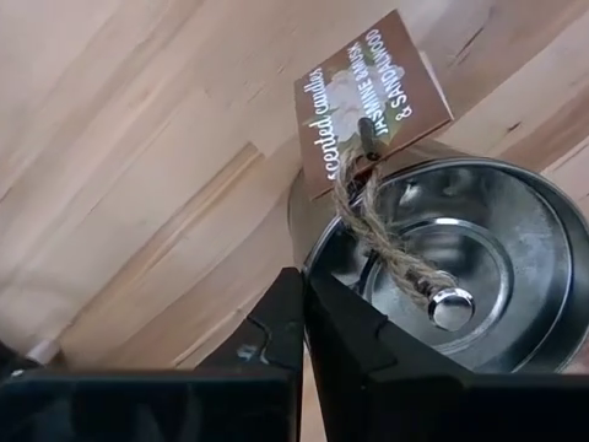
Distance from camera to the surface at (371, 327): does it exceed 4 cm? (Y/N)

Y

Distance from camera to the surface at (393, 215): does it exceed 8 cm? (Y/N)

Y

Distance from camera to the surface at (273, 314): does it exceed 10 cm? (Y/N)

N

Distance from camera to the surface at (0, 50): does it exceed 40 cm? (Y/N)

N

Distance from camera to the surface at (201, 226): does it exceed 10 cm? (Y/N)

Y

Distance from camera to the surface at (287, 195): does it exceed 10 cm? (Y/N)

Y

